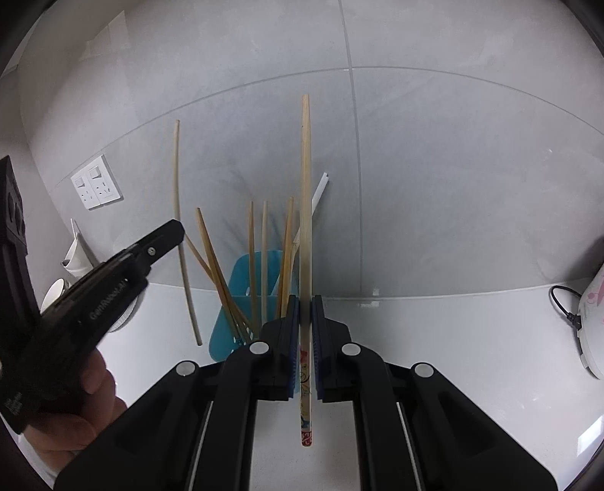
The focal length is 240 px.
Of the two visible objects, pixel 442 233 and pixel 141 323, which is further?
pixel 141 323

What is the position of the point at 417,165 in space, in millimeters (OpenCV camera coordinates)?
(121, -83, 214)

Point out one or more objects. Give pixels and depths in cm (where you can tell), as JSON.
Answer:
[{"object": "white counter", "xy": [453, 332], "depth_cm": 29.2}, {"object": "thicker chopstick", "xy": [305, 187]}, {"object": "blue holder", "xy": [243, 275], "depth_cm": 31.0}]

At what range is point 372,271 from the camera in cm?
33.1

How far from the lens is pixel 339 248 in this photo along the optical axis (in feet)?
1.026

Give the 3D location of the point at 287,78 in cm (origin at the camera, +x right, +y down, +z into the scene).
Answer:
(-1.4, -15.5, 17.9)

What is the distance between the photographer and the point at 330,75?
17.1 centimetres

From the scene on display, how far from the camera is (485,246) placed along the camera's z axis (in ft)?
0.851

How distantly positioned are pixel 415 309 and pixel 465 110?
0.980 ft

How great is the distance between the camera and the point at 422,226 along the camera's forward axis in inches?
10.34

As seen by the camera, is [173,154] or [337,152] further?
[173,154]

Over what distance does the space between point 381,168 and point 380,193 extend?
0.097ft

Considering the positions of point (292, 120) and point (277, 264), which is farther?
point (277, 264)

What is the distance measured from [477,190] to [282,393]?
0.280 m

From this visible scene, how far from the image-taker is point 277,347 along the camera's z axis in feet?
0.276

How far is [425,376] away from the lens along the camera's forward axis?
0.200 feet

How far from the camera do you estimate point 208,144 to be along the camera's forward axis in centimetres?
23.8

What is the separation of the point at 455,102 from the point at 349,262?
24.6 cm
